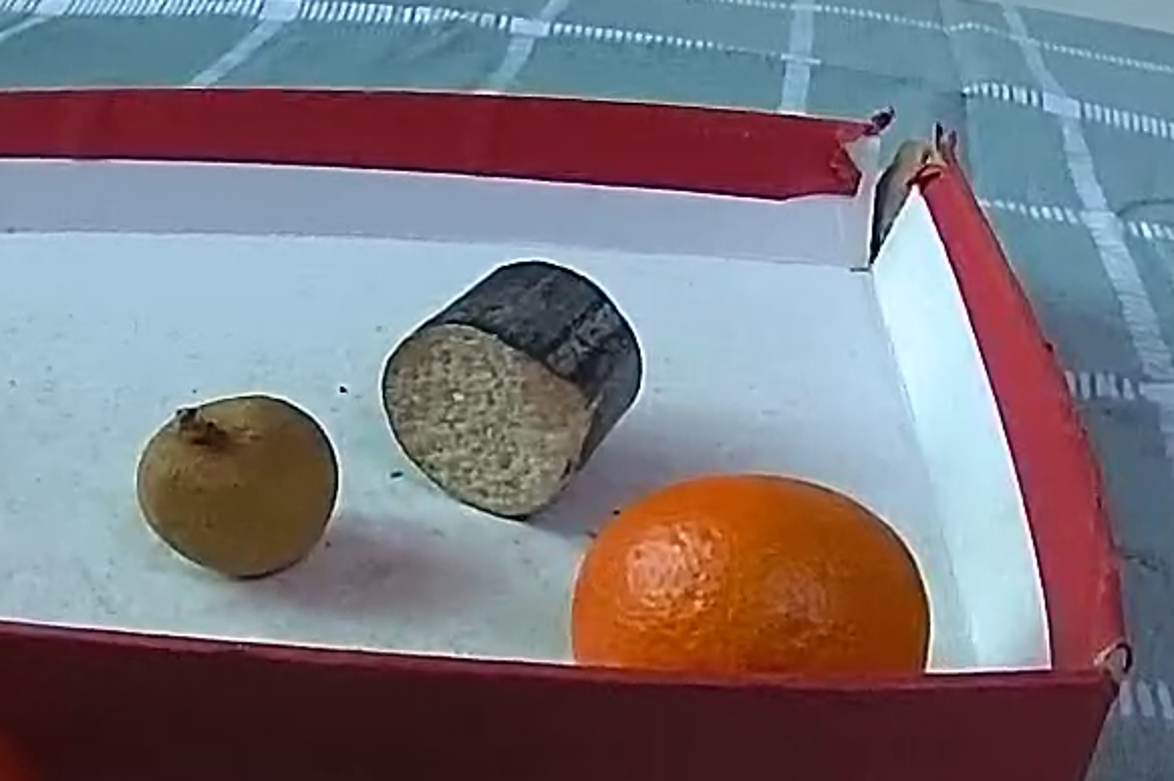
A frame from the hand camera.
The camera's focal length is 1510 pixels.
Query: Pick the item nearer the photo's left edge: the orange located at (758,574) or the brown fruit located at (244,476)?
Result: The brown fruit
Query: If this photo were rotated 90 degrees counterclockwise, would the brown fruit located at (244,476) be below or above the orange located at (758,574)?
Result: Below
